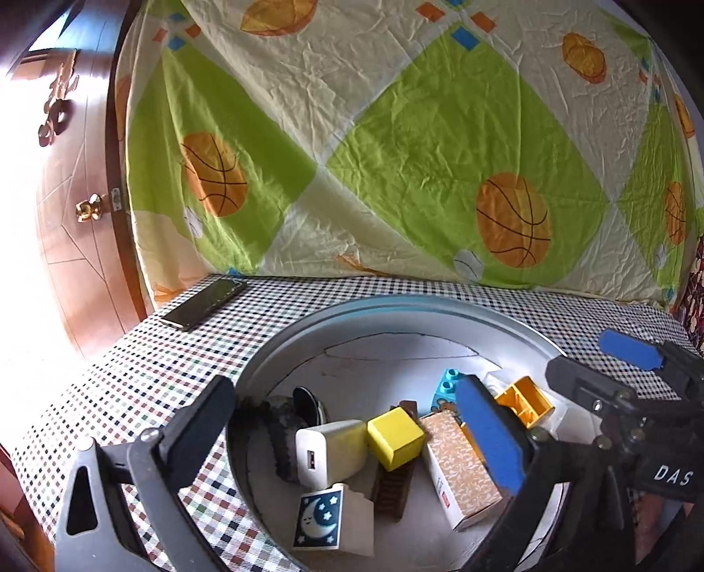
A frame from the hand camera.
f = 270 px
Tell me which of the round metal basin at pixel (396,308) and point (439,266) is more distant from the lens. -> point (439,266)
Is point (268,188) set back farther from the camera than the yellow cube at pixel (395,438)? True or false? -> True.
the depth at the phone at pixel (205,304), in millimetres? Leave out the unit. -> 389
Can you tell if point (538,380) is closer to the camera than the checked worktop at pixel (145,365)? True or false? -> True.
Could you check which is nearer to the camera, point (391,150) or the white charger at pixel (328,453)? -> white charger at pixel (328,453)
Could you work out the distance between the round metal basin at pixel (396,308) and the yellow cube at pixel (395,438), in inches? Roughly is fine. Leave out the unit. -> 6
